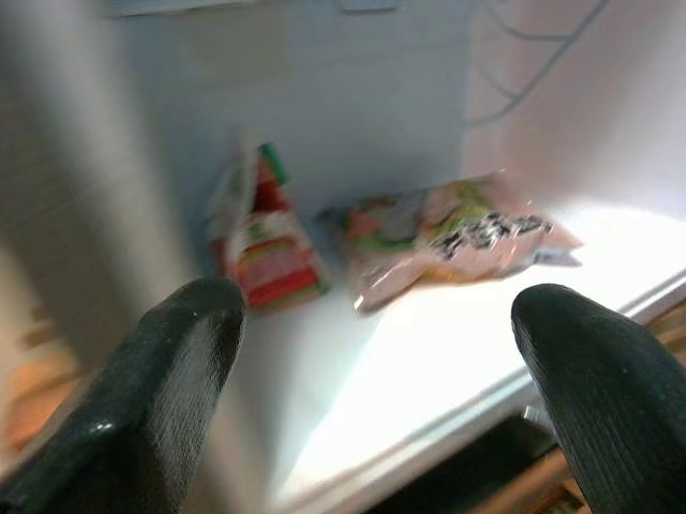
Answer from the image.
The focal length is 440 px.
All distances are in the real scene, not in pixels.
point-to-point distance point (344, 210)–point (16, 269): 11.0 inches
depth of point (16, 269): 3.9 inches
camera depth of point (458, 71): 14.8 inches
